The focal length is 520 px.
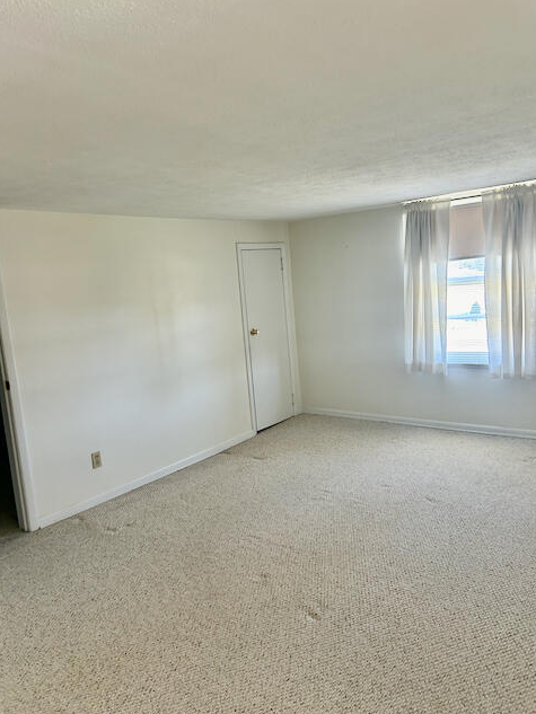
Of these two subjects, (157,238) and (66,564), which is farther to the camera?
(157,238)

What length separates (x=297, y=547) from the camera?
3.12 m

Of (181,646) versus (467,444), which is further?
(467,444)

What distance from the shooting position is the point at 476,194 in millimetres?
4582

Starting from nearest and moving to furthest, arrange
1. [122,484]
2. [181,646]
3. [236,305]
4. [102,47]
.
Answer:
[102,47], [181,646], [122,484], [236,305]

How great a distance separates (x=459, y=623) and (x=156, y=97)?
248 cm

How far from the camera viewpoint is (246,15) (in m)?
1.24

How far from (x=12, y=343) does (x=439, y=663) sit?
3080mm

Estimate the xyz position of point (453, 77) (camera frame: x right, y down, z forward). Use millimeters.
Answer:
(623, -942, 1748)

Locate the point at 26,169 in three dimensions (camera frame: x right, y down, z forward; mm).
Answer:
(-1156, -897, 2489)

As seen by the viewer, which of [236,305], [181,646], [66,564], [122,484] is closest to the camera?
[181,646]

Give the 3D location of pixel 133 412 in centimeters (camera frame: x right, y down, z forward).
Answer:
(-110, 45, 427)

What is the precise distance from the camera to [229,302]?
16.9 feet

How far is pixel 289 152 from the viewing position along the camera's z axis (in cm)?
256

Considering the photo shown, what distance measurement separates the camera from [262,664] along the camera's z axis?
2.18 metres

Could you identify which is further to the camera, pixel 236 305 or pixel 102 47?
pixel 236 305

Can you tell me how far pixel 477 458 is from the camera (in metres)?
4.32

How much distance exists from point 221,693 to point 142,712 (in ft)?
1.00

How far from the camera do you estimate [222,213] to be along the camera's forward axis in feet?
14.8

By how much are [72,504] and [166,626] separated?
5.51 feet

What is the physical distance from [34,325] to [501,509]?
3.39 m

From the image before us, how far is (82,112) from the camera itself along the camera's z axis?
1.80m

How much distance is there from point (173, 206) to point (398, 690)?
3.33 metres
